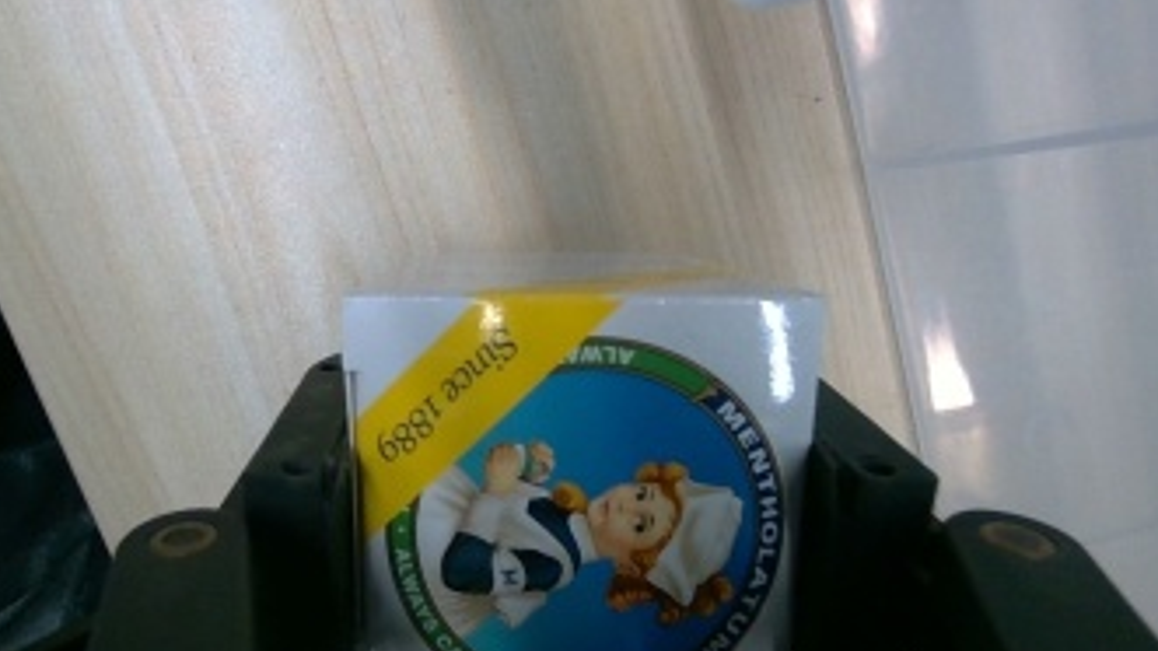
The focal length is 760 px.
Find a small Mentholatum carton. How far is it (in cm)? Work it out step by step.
Position in the image: (585, 386)
Edges: (362, 498), (795, 498)
Size in pixels = 795 - 362 = 433 px
Physical size ≈ 4.5 cm
Distance from the camera = focal length × physical size / size in pixels = 760 × 4.5 / 433 = 7.9 cm
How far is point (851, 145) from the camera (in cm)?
14.7
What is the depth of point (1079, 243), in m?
0.151
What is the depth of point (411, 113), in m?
0.142
